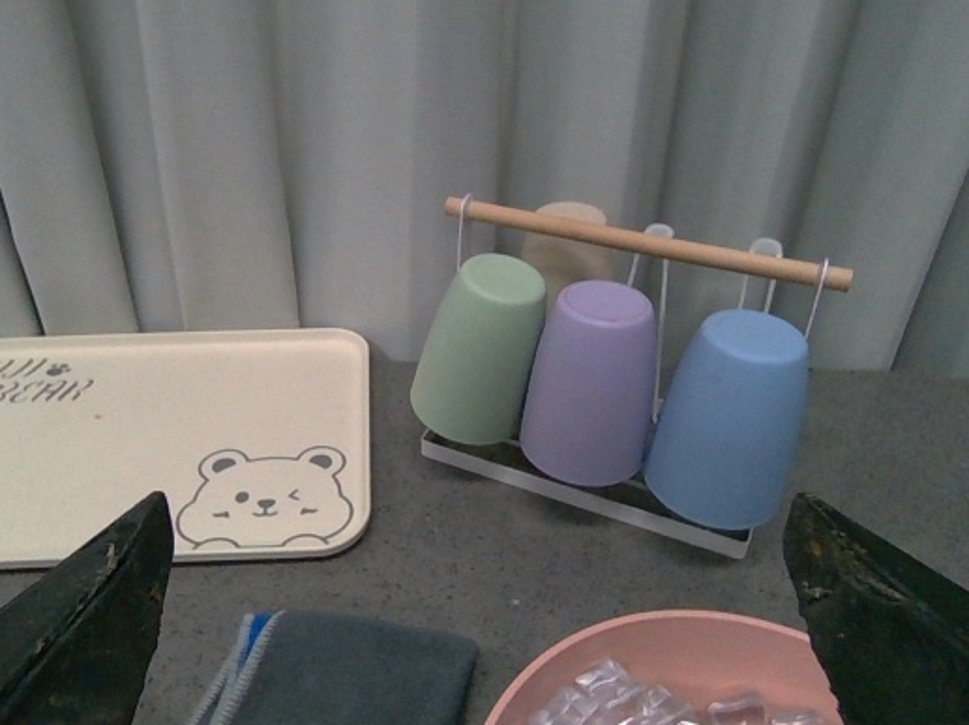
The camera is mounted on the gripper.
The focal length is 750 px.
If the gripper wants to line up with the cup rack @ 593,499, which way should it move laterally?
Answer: Right
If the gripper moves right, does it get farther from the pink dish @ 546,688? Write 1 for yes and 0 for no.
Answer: 0
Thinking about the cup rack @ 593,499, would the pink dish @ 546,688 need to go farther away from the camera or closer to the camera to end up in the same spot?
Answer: Farther
